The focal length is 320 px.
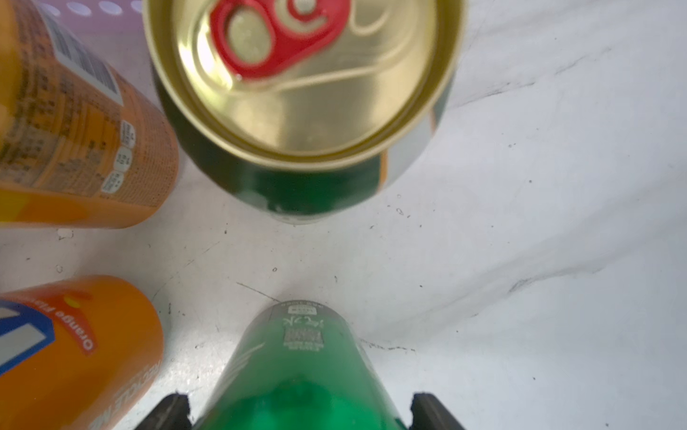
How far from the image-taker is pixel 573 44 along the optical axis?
191mm

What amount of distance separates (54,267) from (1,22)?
138 mm

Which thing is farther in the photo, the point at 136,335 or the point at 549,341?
the point at 549,341

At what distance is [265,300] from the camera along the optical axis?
16.3 cm

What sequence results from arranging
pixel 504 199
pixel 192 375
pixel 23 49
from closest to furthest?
pixel 23 49 → pixel 192 375 → pixel 504 199

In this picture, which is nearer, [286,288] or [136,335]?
[136,335]

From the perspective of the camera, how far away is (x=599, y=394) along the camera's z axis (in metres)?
0.19

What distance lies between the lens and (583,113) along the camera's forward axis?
190 millimetres

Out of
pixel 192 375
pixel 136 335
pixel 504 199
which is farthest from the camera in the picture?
pixel 504 199

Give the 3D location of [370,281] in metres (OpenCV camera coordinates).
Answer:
(0.013, 0.033, 0.171)

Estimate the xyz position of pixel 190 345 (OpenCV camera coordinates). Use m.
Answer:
(-0.082, 0.065, 0.157)

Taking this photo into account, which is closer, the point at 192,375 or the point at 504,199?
the point at 192,375

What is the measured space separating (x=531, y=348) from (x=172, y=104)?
20.0 cm

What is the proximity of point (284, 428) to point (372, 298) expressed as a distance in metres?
0.11

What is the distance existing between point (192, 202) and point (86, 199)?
0.206ft

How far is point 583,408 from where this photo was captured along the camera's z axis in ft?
0.60

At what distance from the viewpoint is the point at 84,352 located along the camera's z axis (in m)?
0.10

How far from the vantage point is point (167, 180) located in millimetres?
145

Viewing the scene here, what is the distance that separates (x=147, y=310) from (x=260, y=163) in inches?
5.01

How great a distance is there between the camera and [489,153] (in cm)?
18.2

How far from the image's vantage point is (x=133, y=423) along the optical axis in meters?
0.15

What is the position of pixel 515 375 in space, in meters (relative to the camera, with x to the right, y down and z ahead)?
(0.090, 0.080, 0.180)
